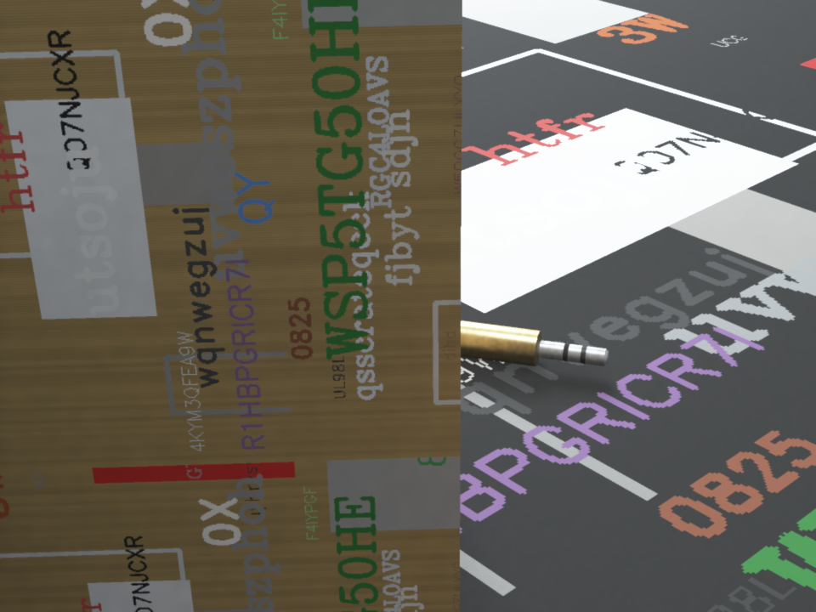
**Between pixel 68,335 and pixel 585,470, which is at greater depth?**
pixel 585,470

**For pixel 771,136 and pixel 450,471, which is farther from the camera?**
pixel 771,136

**Work out how far pixel 314,35 is from the camera's viewpoint. Give it in centimetres.**
11.3

**I need to know: is pixel 96,517 over 7 cm from the camera? Reply YES or NO.**
YES

